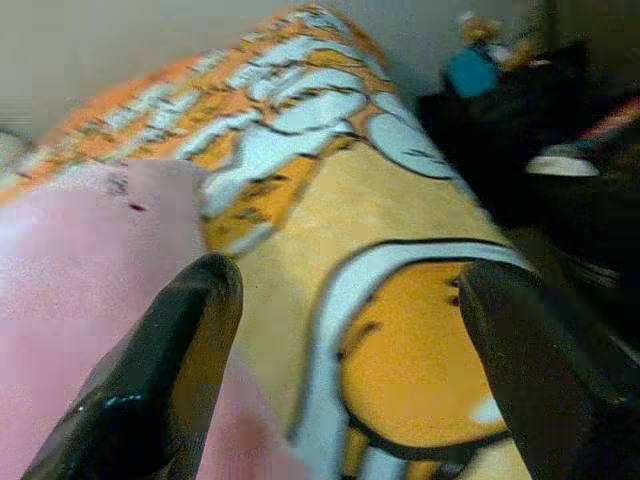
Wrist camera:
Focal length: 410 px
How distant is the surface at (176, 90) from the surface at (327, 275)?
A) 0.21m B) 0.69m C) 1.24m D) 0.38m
B) 0.69m

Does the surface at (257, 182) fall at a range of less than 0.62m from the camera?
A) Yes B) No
A) Yes

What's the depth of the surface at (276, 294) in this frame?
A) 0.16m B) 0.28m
B) 0.28m

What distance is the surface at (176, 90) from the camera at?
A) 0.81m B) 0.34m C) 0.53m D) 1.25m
A) 0.81m

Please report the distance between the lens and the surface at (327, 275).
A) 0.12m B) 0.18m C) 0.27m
C) 0.27m

